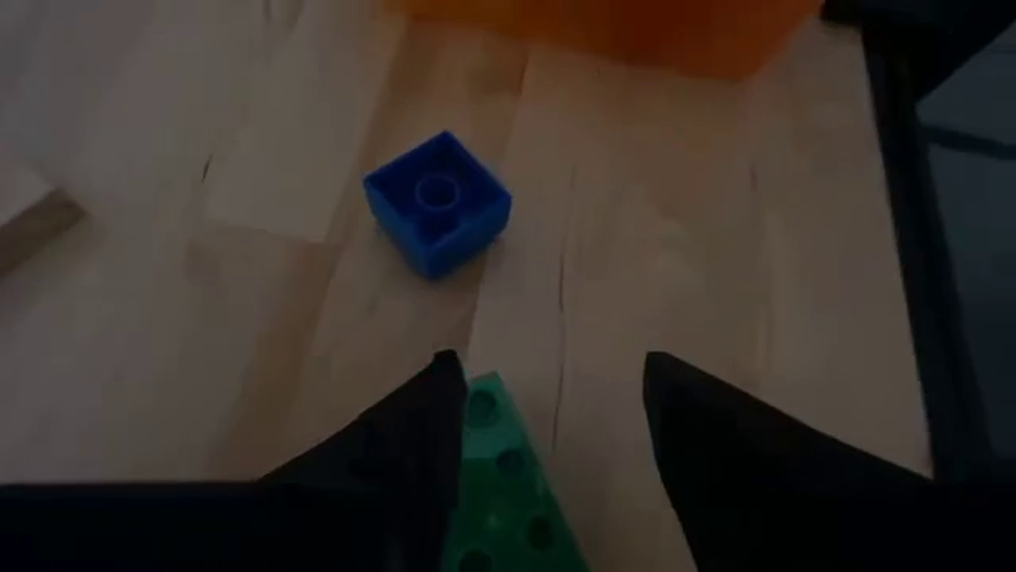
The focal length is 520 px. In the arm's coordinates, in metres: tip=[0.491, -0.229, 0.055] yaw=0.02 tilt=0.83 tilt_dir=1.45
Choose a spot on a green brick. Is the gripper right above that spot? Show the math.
Green brick: pixel (500, 475)
Where the gripper would land: (523, 428)
Error right in the picture ≈ -0.008 m
Error up in the picture ≈ -0.015 m
Picture right, in the arm's axes = (cos(yaw), sin(yaw)) = (cos(0.02), sin(0.02)) = (1.000, 0.020)
Picture up, in the arm's axes = (-sin(yaw), cos(yaw)) = (-0.020, 1.000)
Move = error right × picture right + error up × picture up = -0.008 × (1.000, 0.020) + (-0.015) × (-0.020, 1.000) = (-0.008, -0.015) m
New position = tip + move = (0.491, -0.229) + (-0.008, -0.015) = (0.483, -0.244) m
Length of the move = √((-0.008)² + (-0.015)²) = 0.017 m
Lined up (within 0.02 m)? 0.017 < 0.02, so yes
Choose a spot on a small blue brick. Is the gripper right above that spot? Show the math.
Small blue brick: pixel (437, 200)
Where the gripper would land: (523, 428)
Error right in the picture ≈ -0.030 m
Error up in the picture ≈ 0.065 m
Picture right, in the arm's axes = (cos(yaw), sin(yaw)) = (cos(0.02), sin(0.02)) = (1.000, 0.020)
Picture up, in the arm's axes = (-sin(yaw), cos(yaw)) = (-0.020, 1.000)
Move = error right × picture right + error up × picture up = -0.030 × (1.000, 0.020) + 0.065 × (-0.020, 1.000) = (-0.031, 0.064) m
New position = tip + move = (0.491, -0.229) + (-0.031, 0.064) = (0.460, -0.165) m
Length of the move = √((-0.031)² + 0.064²) = 0.071 m
Lined up (within 0.02 m)? 0.071 ≥ 0.02, so no
